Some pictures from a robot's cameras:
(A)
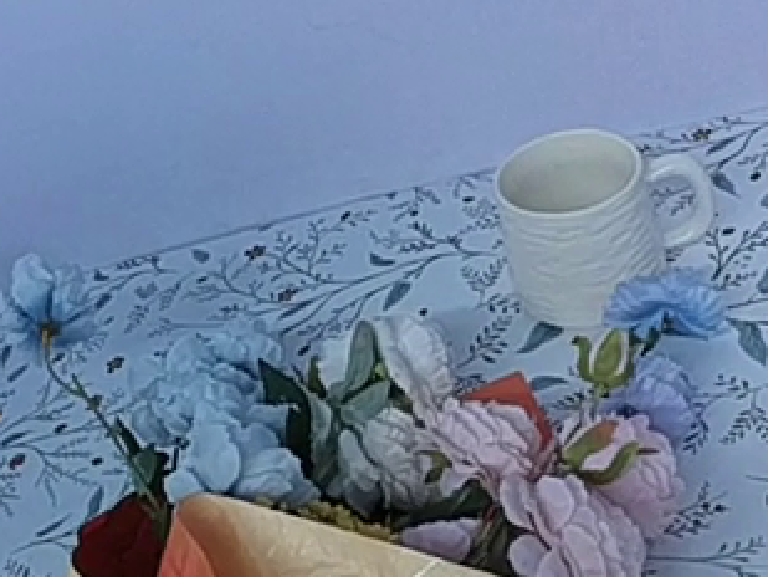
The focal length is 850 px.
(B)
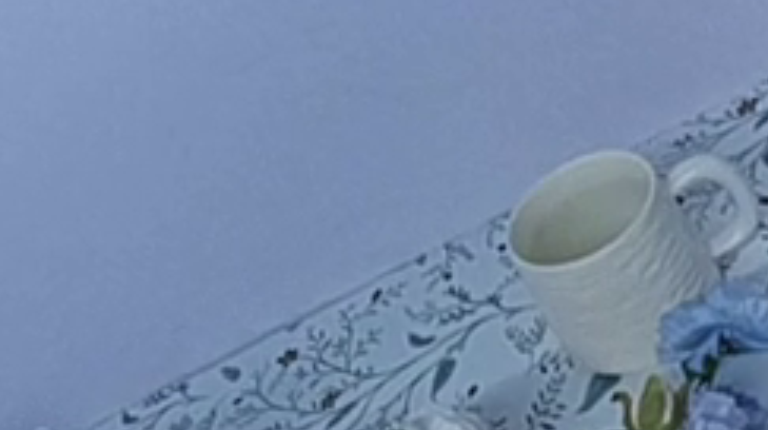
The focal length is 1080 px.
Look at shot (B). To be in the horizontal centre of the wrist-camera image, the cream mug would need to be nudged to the left.
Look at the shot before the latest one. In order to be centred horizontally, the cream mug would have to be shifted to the left.
